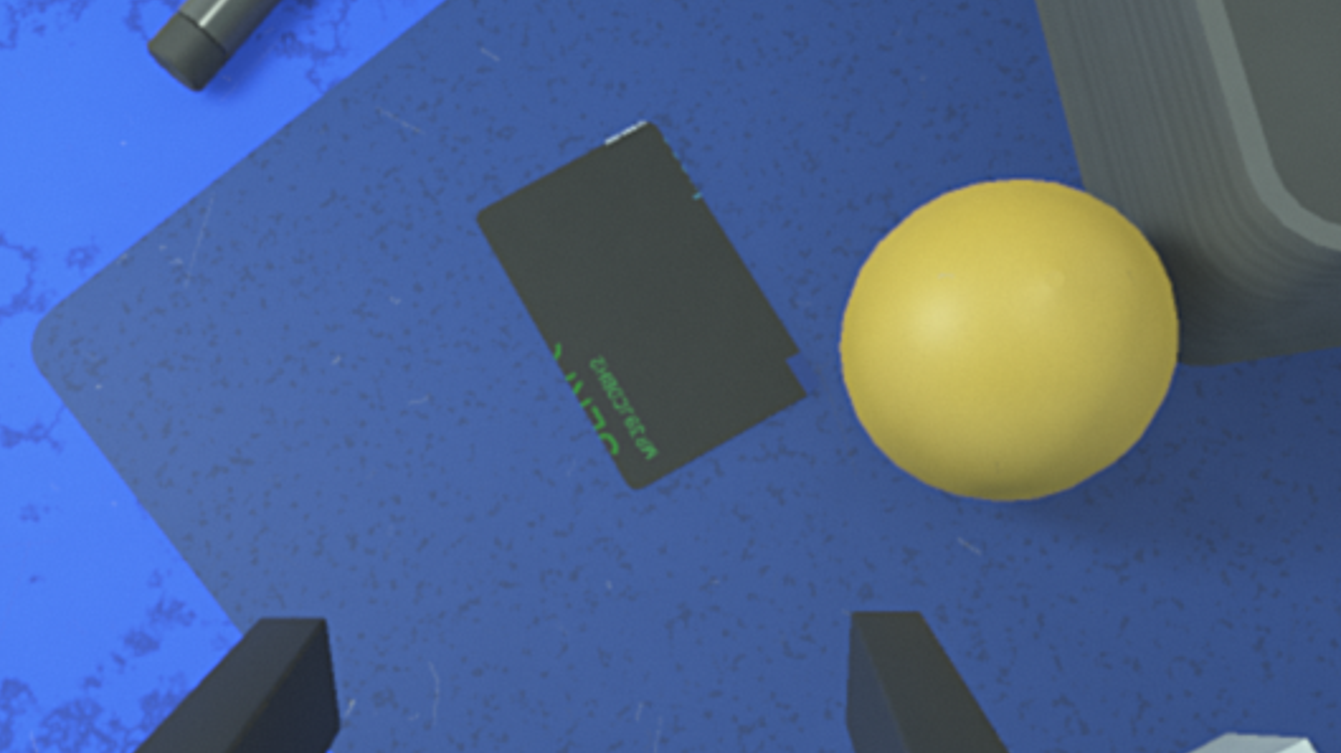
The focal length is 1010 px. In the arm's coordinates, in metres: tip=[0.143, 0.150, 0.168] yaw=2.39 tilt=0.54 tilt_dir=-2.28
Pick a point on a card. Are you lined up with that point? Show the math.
Card: pixel (645, 305)
Spot straight below the gripper: (647, 687)
Offset right in the picture ~ 0.001 m
Offset up in the picture ~ 0.094 m
Picture right, in the arm's axes = (cos(yaw), sin(yaw)) = (cos(2.39), sin(2.39)) = (-0.731, 0.683)
Picture up, in the arm's axes = (-sin(yaw), cos(yaw)) = (-0.683, -0.731)
Move = offset right * picture right + offset up * picture up = 0.001 * (-0.731, 0.683) + 0.094 * (-0.683, -0.731) = (-0.065, -0.068) m
Target = tip + move = (0.143, 0.150) + (-0.065, -0.068) = (0.078, 0.082) m
Length of the move = sqrt((-0.065)**2 + (-0.068)**2) = 0.094 m
Lined up (within 0.02 m)? 0.094 >= 0.02, so no
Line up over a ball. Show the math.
Ball: pixel (1010, 341)
Spot straight below the gripper: (647, 687)
Offset right in the picture ~ 0.071 m
Offset up in the picture ~ 0.059 m
Picture right, in the arm's axes = (cos(yaw), sin(yaw)) = (cos(2.39), sin(2.39)) = (-0.731, 0.683)
Picture up, in the arm's axes = (-sin(yaw), cos(yaw)) = (-0.683, -0.731)
Move = offset right * picture right + offset up * picture up = 0.071 * (-0.731, 0.683) + 0.059 * (-0.683, -0.731) = (-0.092, 0.005) m
Target = tip + move = (0.143, 0.150) + (-0.092, 0.005) = (0.051, 0.155) m
Length of the move = sqrt((-0.092)**2 + 0.005**2) = 0.092 m
Lined up already (within 0.02 m)? 0.092 >= 0.02, so no
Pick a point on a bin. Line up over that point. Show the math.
Bin: pixel (1321, 79)
Spot straight below the gripper: (647, 687)
Offset right in the picture ~ 0.174 m
Offset up in the picture ~ 0.149 m
Picture right, in the arm's axes = (cos(yaw), sin(yaw)) = (cos(2.39), sin(2.39)) = (-0.731, 0.683)
Picture up, in the arm's axes = (-sin(yaw), cos(yaw)) = (-0.683, -0.731)
Move = offset right * picture right + offset up * picture up = 0.174 * (-0.731, 0.683) + 0.149 * (-0.683, -0.731) = (-0.229, 0.010) m
Target = tip + move = (0.143, 0.150) + (-0.229, 0.010) = (-0.086, 0.160) m
Length of the move = sqrt((-0.229)**2 + 0.010**2) = 0.229 m
Lined up already (within 0.02 m)? 0.229 >= 0.02, so no
